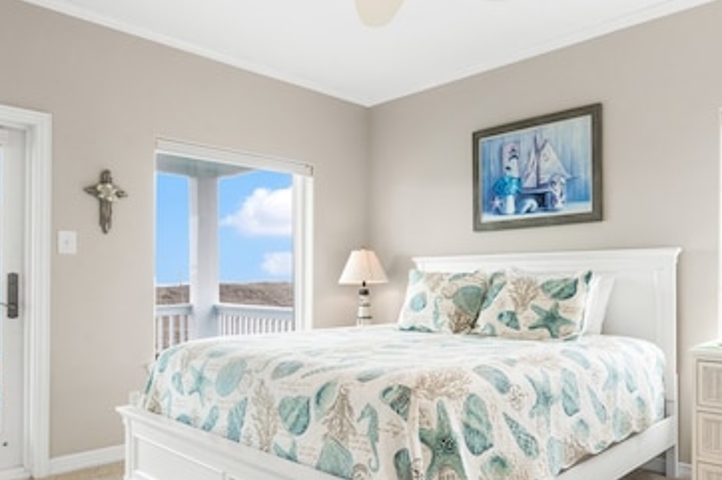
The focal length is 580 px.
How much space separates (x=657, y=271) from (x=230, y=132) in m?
2.92

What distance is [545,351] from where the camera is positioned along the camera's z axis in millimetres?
2249

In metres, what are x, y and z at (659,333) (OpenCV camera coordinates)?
(1.61, 0.50, 2.83)

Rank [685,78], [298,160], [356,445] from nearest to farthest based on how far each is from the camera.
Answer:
[356,445], [685,78], [298,160]

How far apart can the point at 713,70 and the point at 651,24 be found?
47 cm

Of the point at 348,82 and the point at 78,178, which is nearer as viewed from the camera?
the point at 78,178

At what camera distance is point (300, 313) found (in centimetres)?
465

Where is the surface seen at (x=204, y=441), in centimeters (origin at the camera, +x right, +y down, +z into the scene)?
(-58, 78, 229)

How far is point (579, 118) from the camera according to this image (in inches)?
134

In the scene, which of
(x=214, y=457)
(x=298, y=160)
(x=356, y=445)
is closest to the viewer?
(x=356, y=445)

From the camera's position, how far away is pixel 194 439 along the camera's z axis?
2.34 metres

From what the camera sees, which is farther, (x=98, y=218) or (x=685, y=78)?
(x=98, y=218)

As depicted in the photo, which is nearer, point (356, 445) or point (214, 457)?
point (356, 445)

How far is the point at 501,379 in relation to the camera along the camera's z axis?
6.10 feet

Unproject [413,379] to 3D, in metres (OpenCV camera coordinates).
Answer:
(0.16, 0.42, 1.68)

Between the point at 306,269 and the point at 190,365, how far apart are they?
7.06 feet

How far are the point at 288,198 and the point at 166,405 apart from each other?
2911 mm

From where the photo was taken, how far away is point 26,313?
347 cm

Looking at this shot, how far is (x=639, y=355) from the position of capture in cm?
259

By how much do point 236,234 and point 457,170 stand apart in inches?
120

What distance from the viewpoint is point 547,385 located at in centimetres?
197

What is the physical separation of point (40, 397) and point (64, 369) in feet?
0.59

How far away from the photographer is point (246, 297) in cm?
641
